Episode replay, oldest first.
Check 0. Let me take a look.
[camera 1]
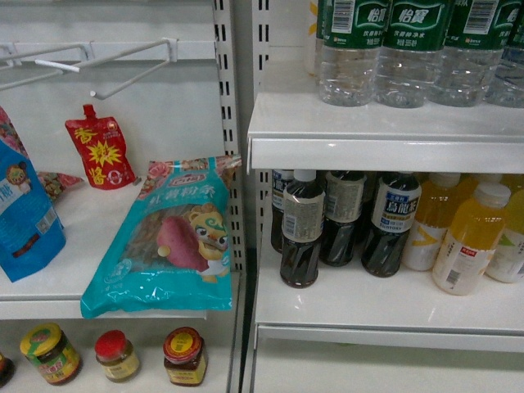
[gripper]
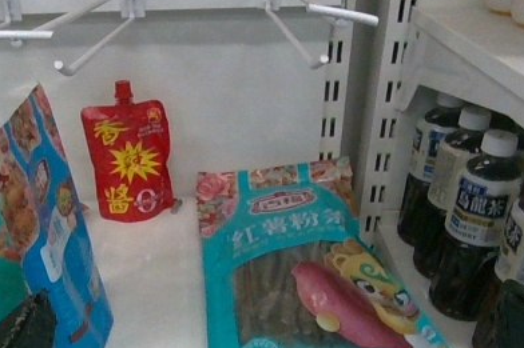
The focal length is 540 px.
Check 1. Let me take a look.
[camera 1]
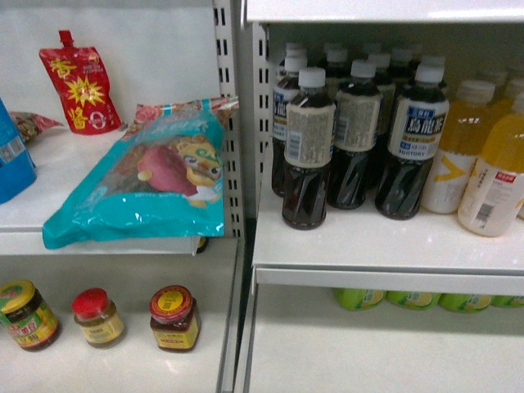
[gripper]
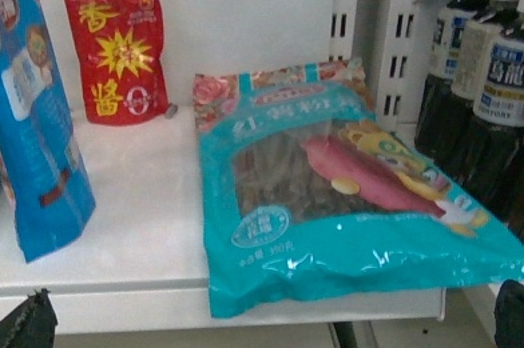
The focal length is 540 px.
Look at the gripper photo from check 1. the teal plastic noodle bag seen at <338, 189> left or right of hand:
Right.
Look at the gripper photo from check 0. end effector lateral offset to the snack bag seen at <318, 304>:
Right 8 cm.
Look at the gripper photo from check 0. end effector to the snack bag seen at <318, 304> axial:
28 cm.
